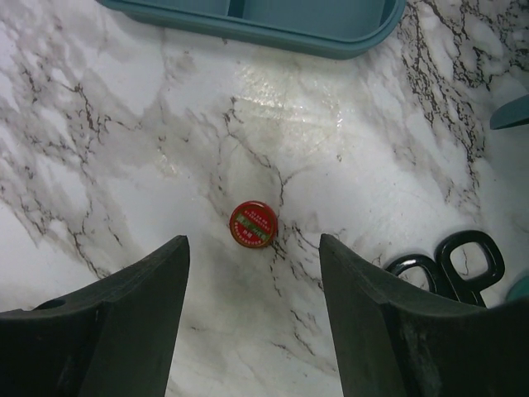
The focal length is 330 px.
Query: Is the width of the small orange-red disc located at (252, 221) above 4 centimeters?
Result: no
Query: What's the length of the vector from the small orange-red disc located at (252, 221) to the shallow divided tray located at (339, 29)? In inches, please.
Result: 4.4 inches
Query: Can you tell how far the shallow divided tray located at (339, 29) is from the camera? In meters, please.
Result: 0.169 meters
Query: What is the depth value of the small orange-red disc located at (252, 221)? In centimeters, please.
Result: 17.6 centimeters
